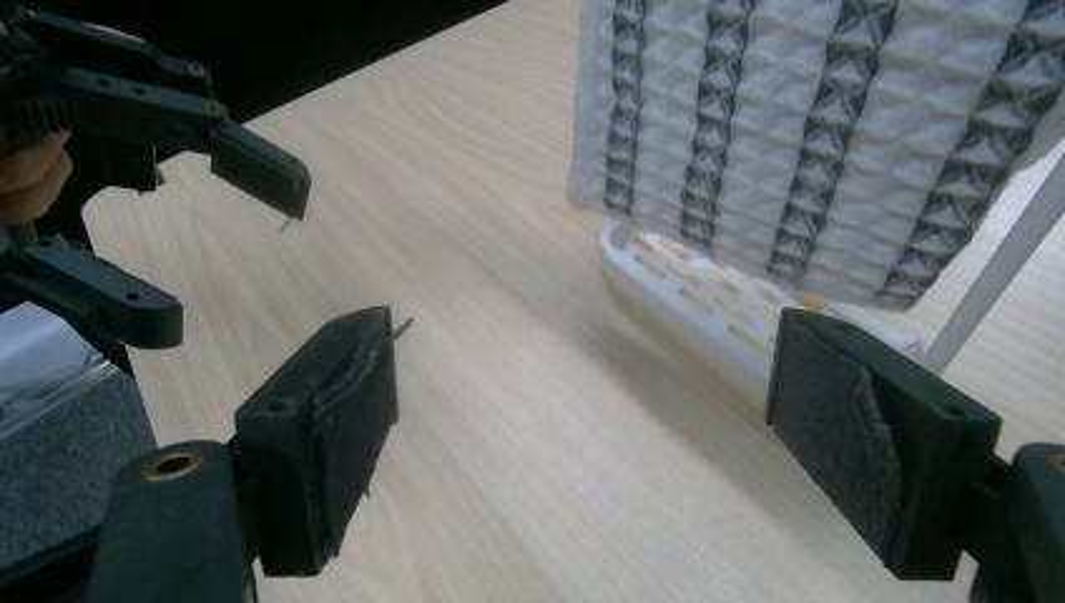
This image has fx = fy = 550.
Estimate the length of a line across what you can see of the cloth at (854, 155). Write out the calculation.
Real size ≈ 14.0 cm
Edges: (573, 155), (1018, 155)
Size in pixels = 1018 - 573 = 445 px
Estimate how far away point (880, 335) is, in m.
0.232
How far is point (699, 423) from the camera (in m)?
0.234
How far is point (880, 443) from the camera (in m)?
0.074
